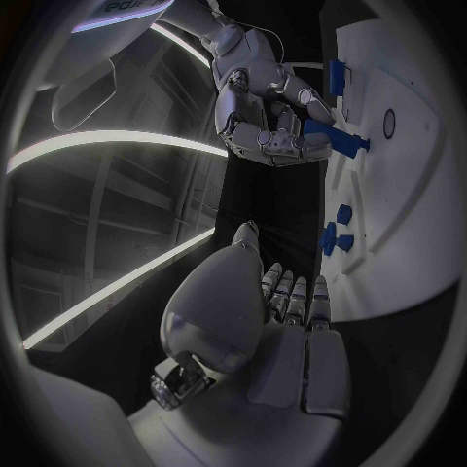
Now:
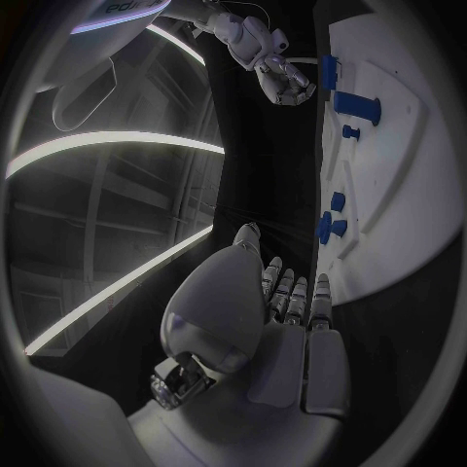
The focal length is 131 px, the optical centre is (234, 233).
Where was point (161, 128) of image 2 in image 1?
[165, 130]
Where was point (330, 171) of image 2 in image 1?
[335, 180]
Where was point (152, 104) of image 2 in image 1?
[156, 105]
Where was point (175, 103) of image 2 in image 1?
[180, 105]
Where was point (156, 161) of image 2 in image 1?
[159, 161]
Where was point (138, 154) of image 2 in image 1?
[142, 154]
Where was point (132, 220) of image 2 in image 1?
[134, 220]
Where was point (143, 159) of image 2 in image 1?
[147, 159]
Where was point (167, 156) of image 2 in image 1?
[171, 157]
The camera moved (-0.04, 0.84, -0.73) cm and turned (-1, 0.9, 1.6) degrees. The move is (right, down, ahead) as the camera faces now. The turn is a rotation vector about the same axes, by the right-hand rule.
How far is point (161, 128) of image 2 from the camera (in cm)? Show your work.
Match in image 1: (165, 130)
Lens distortion: too large to triangulate
Depth by eye ≈ 192.6 cm
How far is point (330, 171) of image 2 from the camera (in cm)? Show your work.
Match in image 1: (335, 180)
Lens distortion: too large to triangulate
Depth by eye ≈ 21.7 cm
